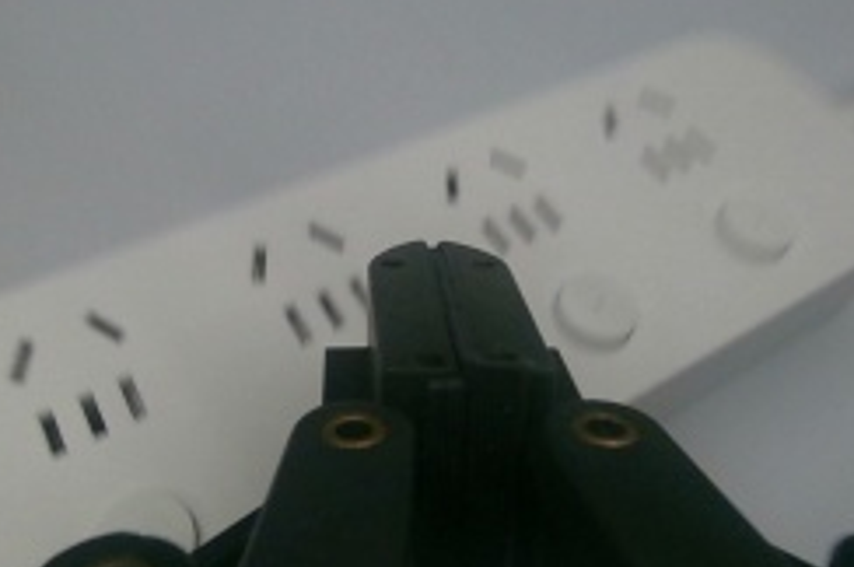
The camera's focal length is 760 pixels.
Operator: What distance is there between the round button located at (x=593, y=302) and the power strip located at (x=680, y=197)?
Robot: ~3.5 cm
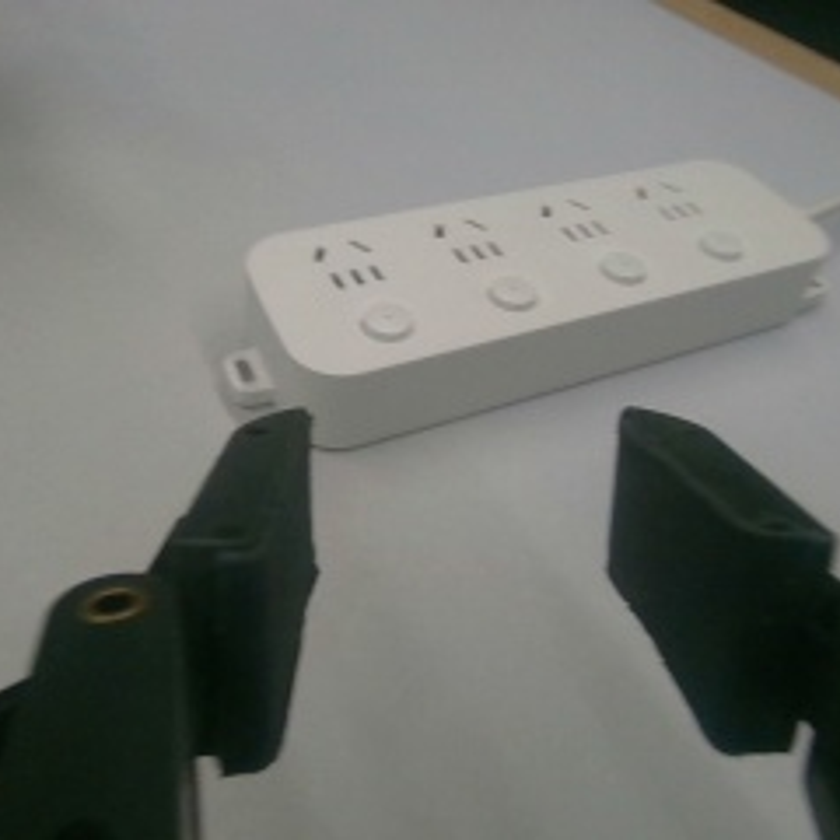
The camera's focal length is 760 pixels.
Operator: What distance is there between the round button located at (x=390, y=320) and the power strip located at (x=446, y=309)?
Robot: ~1.9 cm
